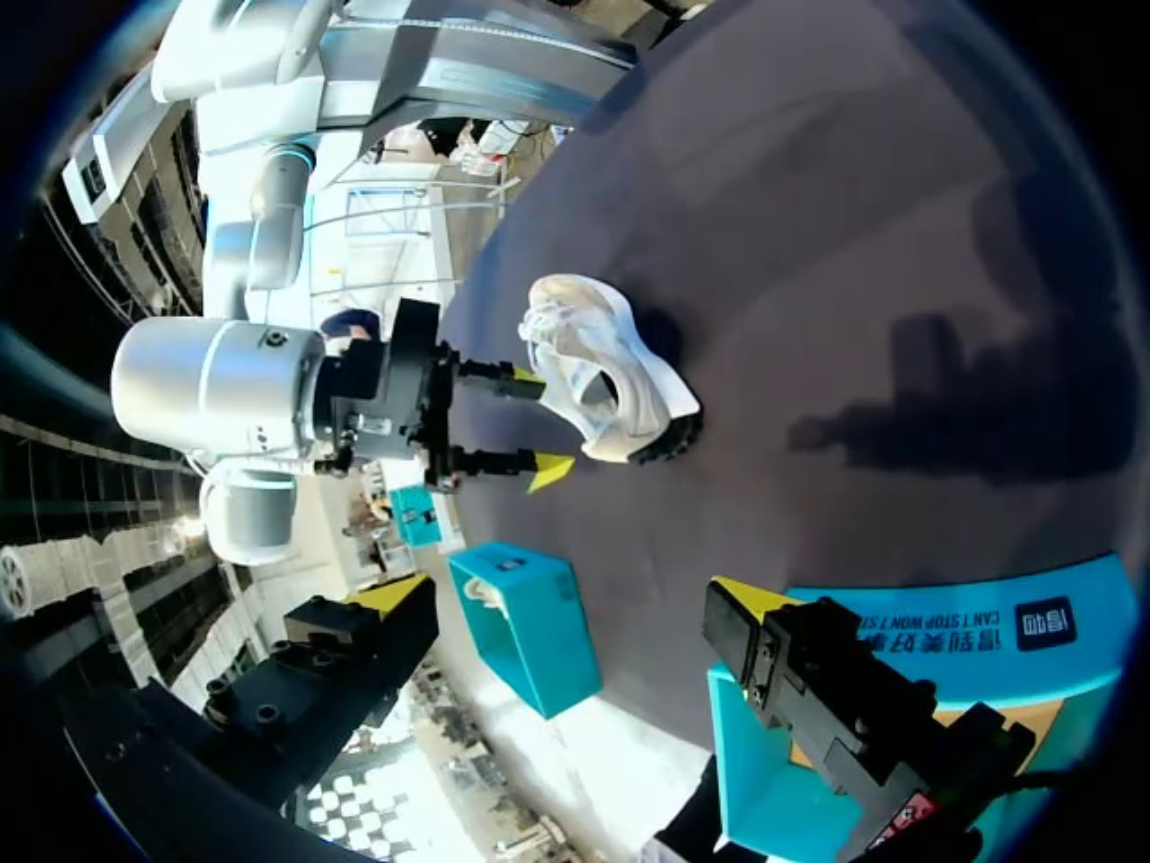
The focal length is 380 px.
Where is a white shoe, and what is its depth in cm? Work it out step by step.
Location: (577, 328)
Opposite edges: (540, 400), (637, 332)
Size in pixels = sqrt((637 - 540)^2 + (400 - 332)^2) = 118 px
Real size ≈ 13.3 cm
Distance from the camera = focal length * real size / size in pixels = 380 * 13.3 / 118 = 42.8 cm
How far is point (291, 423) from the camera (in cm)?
19.0
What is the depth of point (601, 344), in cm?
37.6
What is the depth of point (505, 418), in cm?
75.8
